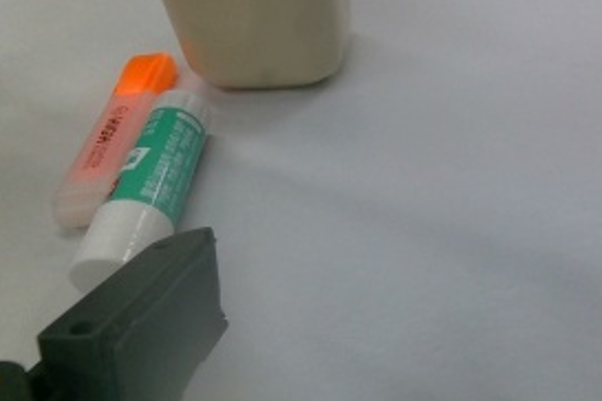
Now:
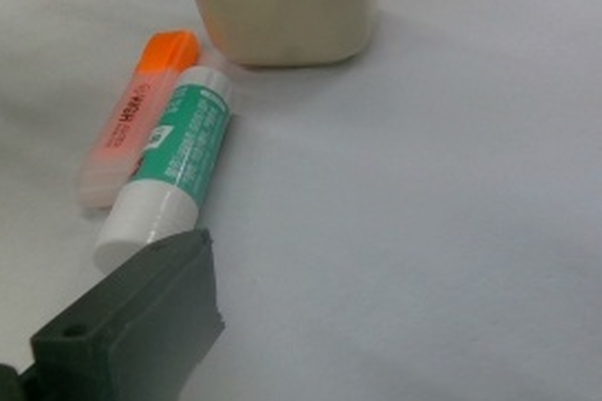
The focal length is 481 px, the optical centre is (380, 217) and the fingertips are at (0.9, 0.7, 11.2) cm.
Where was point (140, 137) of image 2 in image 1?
[116, 159]
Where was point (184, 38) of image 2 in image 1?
[161, 61]
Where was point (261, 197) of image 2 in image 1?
[236, 215]
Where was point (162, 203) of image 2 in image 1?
[138, 223]
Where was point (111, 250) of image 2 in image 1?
[87, 268]
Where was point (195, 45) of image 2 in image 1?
[172, 68]
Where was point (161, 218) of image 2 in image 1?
[137, 237]
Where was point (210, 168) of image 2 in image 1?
[186, 188]
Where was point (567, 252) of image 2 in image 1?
[548, 261]
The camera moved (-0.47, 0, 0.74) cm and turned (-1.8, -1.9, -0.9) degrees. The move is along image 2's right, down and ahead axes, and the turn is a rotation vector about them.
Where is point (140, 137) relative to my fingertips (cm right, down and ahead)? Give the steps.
Match in image 1: (116, 159)
Lens distortion: small
Corrected for the turn = (116, 159) rotated by (1.8, 1.9, 0.9) degrees = (136, 141)
Disparity in x = 136 - 140 = -4 px, too small to triangulate
Depth by eye: about 19.1 cm
Right of the camera = (x - centre x) * depth / focal length = (140 - 380) * 19.1 / 481 = -9.5 cm
Down from the camera = (y - centre y) * depth / focal length = (137 - 217) * 19.1 / 481 = -3.2 cm
From the fingertips = (right, down, depth) - fingertips = (-9.5, -3.2, 19.1) - (0.9, 0.7, 11.2) = (-10.4, -3.9, 7.9) cm
Between the fingers? no
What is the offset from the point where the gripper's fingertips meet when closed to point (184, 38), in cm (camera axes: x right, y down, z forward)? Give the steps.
Match in image 1: (161, 61)
Lens distortion: small
Corrected for the turn = (161, 61) rotated by (1.8, 1.9, 0.9) degrees = (180, 43)
Disparity in y = 43 - 38 = 5 px, too small to triangulate
Depth by eye: about 24.7 cm
Right of the camera: about -10.2 cm
Down from the camera: about -9.3 cm
From the fingertips = (right, down, depth) - fingertips = (-10.2, -9.3, 24.7) - (0.9, 0.7, 11.2) = (-11.1, -10.0, 13.5) cm
Between the fingers? no
